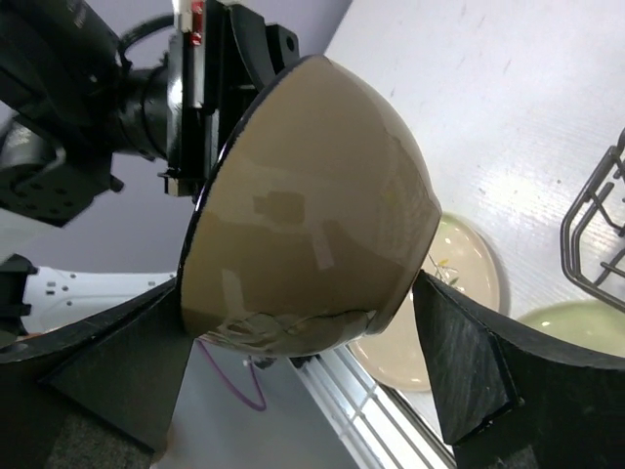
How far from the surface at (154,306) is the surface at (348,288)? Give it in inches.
2.1

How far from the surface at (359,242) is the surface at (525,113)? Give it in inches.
15.8

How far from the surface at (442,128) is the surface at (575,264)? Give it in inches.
9.4

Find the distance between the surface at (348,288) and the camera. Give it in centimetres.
10.9

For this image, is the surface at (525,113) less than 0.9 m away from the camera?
yes

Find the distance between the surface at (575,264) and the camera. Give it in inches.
12.7

